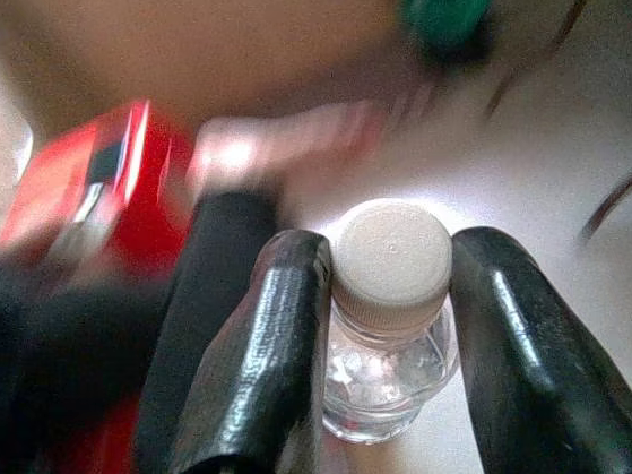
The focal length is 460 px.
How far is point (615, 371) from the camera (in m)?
0.060
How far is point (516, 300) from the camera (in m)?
0.069
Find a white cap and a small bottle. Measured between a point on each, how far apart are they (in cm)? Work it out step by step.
White cap: pixel (390, 249), depth ~ 9.9 cm
Small bottle: pixel (392, 337), depth ~ 10.2 cm
Offset in the image plane ~ 2.0 cm
Depth offset = 10.2 - 9.9 = 0.3 cm
Total distance = sqrt(offset in the image plane**2 + depth offset**2) = sqrt(2.0**2 + 0.3**2) = 2.0 cm
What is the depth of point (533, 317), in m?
0.066
